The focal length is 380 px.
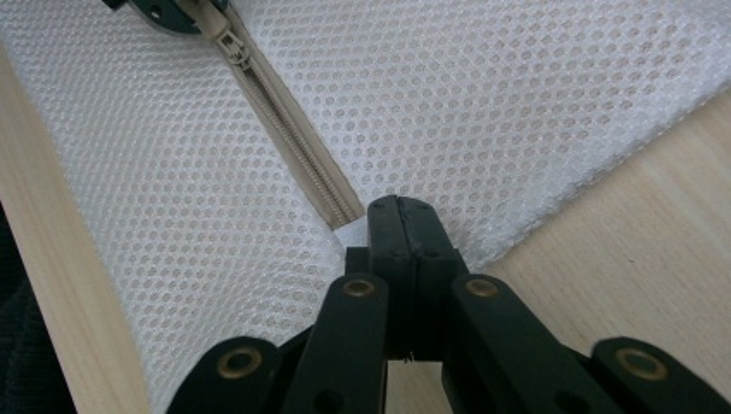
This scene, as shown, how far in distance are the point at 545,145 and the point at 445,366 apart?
0.070 meters

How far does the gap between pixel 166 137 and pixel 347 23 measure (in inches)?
2.96

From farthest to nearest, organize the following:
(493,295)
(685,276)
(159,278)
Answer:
(159,278) → (685,276) → (493,295)

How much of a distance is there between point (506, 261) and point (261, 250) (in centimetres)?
7.5

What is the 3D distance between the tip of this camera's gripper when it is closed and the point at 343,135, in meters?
0.034

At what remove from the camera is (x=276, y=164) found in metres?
0.124

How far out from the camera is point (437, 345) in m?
0.075

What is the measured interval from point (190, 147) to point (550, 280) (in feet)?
0.403

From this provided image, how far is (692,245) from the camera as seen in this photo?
0.099m

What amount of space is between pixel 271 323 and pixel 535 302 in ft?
0.256

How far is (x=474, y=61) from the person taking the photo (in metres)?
0.116

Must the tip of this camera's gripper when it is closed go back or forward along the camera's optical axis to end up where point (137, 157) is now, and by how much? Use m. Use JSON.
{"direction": "forward", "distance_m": 0.023}

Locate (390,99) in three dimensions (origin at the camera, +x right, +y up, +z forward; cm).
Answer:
(0.8, 3.4, 11.9)

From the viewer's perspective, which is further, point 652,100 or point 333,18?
point 333,18

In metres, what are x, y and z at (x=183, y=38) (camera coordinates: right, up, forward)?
(-0.068, 0.062, 0.139)

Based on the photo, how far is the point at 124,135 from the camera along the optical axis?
13.8 cm

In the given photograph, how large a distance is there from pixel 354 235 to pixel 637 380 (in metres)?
0.070

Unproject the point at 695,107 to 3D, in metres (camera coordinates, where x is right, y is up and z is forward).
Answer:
(0.091, 0.027, 0.103)

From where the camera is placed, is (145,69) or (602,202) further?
(145,69)

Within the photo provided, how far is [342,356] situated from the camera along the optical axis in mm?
53

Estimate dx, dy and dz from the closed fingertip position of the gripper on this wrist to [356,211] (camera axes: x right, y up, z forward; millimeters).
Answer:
(-12, 5, 4)

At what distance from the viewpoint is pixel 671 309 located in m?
0.097

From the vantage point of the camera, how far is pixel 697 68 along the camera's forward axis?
0.338ft

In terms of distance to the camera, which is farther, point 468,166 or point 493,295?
point 468,166

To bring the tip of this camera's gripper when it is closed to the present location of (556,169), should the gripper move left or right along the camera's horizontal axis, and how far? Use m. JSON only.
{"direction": "right", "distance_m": 0.046}

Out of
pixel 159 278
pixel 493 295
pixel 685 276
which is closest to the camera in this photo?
pixel 493 295

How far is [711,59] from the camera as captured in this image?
0.102 meters
